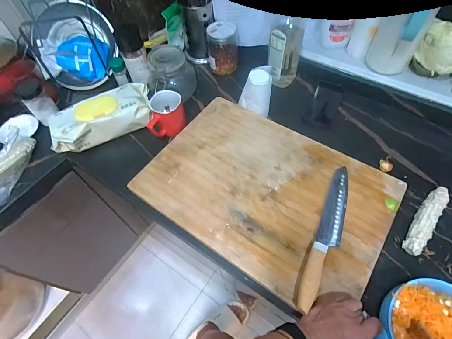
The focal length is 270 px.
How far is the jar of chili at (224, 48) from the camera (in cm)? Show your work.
Edge pixels: (221, 21), (223, 75)
True size across the line of sight ≈ 15.6 cm
Apparent size = sqrt((223 - 221)^2 + (75 - 21)^2) = 54 px
Distance from the camera = focal length * true size / apparent size = 270 * 15.6 / 54 = 78.0 cm
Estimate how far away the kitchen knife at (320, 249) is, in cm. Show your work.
Edge pixels: (346, 168), (302, 313)
True size across the line of sight ≈ 28.4 cm
Apparent size = sqrt((346 - 302)^2 + (313 - 168)^2) = 152 px
Distance from the camera = focal length * true size / apparent size = 270 * 28.4 / 152 = 50.4 cm
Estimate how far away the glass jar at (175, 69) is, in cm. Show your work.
Edge pixels: (182, 51), (182, 102)
True size across the line of sight ≈ 13.3 cm
Apparent size = 102 - 51 = 51 px
Distance from the camera = focal length * true size / apparent size = 270 * 13.3 / 51 = 70.4 cm
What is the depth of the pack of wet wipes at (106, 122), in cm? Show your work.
Edge pixels: (50, 138), (148, 100)
True size across the line of sight ≈ 25.6 cm
Apparent size = sqrt((148 - 50)^2 + (138 - 100)^2) = 105 px
Distance from the camera = focal length * true size / apparent size = 270 * 25.6 / 105 = 65.8 cm
